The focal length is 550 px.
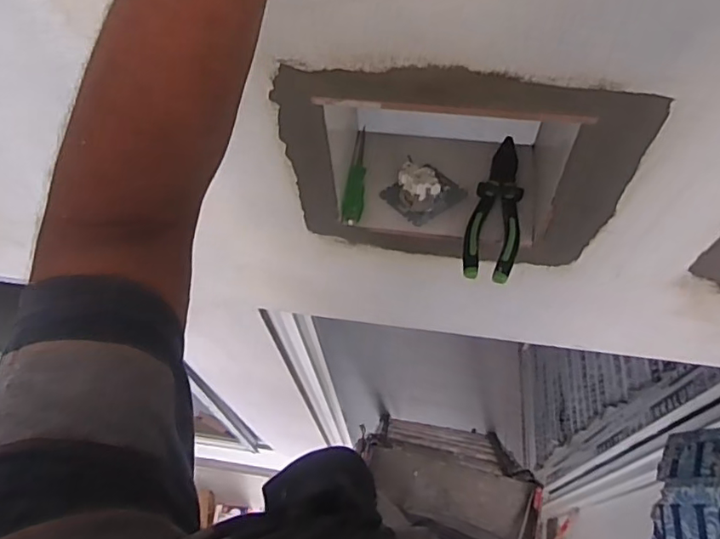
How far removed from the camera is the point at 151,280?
28.6 cm

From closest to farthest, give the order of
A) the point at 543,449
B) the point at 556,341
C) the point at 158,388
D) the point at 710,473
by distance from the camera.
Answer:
the point at 158,388
the point at 556,341
the point at 710,473
the point at 543,449

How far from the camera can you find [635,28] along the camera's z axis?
1.140 ft

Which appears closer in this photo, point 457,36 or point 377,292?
point 457,36

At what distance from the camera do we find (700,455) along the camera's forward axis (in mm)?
930

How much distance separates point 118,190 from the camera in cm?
27.1

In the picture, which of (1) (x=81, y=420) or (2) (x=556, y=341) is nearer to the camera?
(1) (x=81, y=420)

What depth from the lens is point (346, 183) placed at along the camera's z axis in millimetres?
608

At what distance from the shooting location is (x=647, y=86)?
0.382 m

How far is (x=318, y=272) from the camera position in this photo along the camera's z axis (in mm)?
917

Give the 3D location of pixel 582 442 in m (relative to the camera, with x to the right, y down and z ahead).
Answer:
(0.784, 0.610, 1.955)

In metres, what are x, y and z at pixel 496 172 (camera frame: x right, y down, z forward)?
(0.148, -0.106, 0.602)

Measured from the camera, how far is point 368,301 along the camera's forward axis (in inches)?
36.26

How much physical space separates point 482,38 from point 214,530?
33.6 cm

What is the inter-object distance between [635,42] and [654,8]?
24mm

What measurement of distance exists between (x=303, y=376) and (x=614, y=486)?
1.196m

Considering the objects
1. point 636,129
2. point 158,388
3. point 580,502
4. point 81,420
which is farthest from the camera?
point 580,502

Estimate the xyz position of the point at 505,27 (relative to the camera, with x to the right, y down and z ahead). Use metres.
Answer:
(0.095, -0.158, 0.361)

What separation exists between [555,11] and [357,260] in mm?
589

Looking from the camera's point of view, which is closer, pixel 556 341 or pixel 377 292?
pixel 556 341

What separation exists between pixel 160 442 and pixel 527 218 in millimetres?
449

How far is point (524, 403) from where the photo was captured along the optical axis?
110.21 inches

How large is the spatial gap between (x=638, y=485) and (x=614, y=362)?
36.4cm
